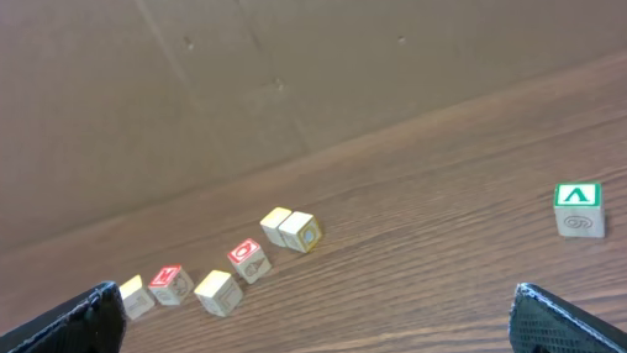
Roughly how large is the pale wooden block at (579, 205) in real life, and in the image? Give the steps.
Real size ≈ 4.0 cm
Opposite edges: (579, 183), (579, 236)
Size in pixels = 236 - 183 = 53 px
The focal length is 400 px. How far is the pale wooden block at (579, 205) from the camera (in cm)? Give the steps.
Depth = focal length * real size / size in pixels = 400 * 4.0 / 53 = 30.2 cm
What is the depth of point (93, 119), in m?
0.692
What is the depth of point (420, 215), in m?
0.407
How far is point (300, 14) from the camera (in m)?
0.567
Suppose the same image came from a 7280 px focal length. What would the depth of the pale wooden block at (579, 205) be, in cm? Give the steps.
Depth = focal length * real size / size in pixels = 7280 * 4.0 / 53 = 549.4 cm
